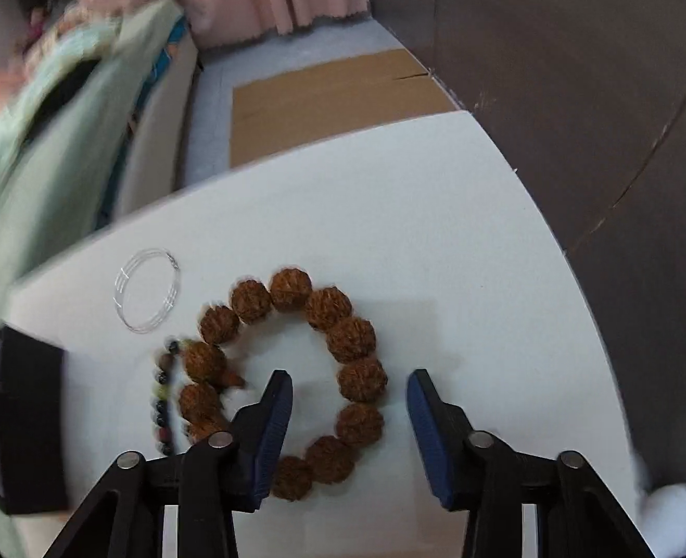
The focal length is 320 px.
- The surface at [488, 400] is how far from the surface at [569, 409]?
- 39 millimetres
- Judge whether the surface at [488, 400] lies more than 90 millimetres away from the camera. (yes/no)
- yes
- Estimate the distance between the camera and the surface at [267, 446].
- 79 millimetres
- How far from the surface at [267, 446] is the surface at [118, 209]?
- 539 millimetres
